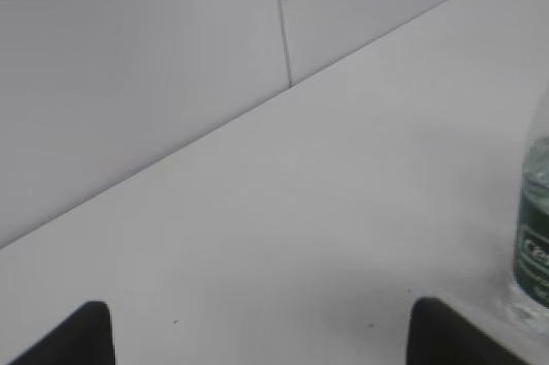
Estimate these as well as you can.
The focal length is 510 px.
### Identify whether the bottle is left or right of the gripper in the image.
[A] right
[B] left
[A] right

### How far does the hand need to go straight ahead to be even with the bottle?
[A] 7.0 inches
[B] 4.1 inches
[B] 4.1 inches

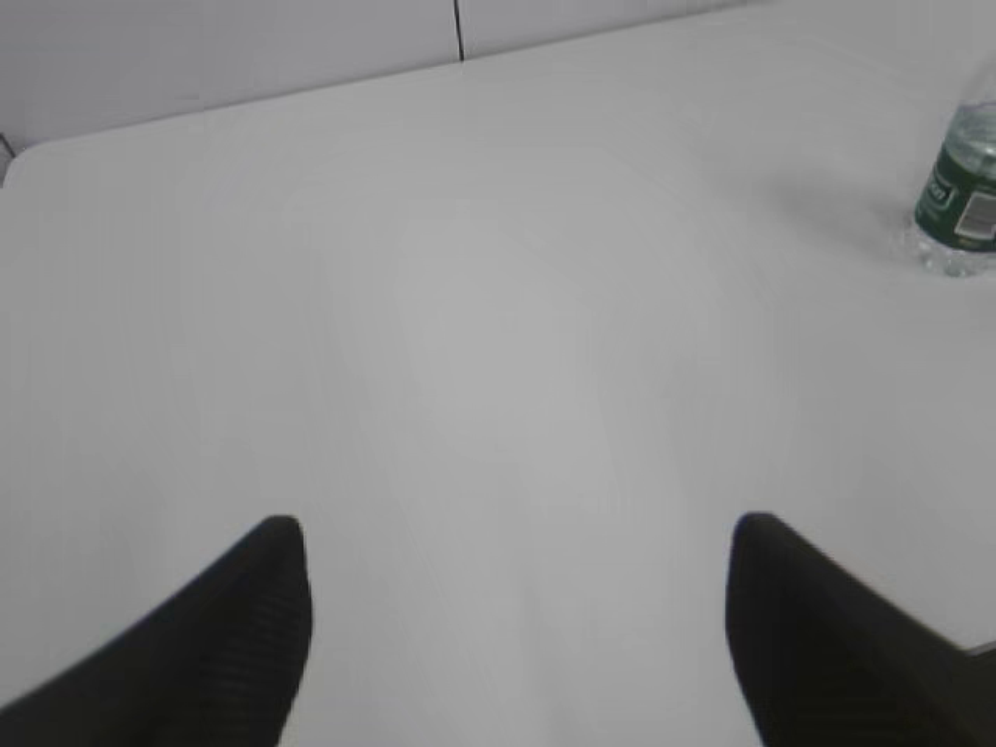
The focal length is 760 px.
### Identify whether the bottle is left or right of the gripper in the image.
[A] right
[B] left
[A] right

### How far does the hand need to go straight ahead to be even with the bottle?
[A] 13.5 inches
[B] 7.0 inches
[A] 13.5 inches

